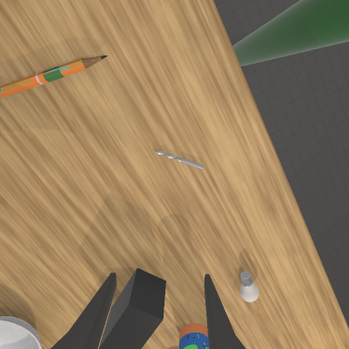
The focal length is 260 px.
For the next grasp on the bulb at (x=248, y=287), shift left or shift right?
Right
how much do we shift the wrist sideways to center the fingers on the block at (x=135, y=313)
4.4cm to the left
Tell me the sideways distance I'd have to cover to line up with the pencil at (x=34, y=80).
13.3cm to the left
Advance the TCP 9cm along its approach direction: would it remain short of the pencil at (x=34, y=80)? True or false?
True
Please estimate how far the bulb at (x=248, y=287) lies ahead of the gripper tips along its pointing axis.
About 15.5cm
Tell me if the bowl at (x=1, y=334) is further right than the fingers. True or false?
False
